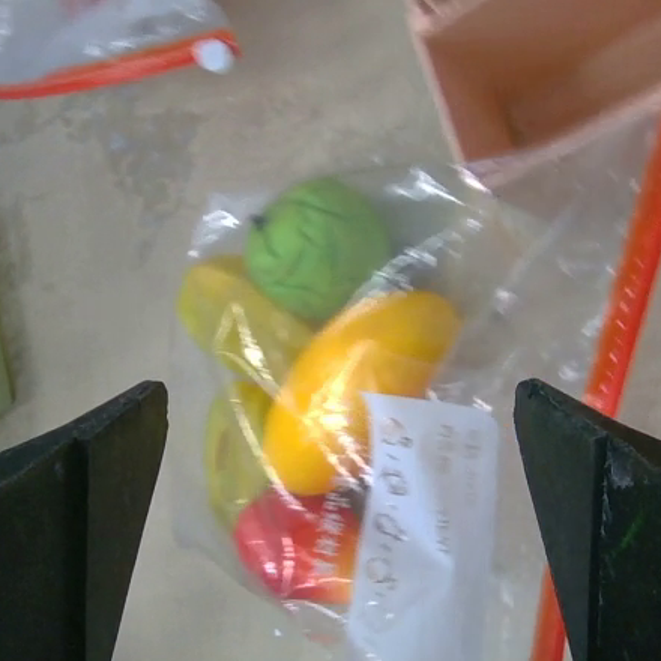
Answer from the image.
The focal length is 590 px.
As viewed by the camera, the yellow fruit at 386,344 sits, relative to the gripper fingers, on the right.
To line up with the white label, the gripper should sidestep right.
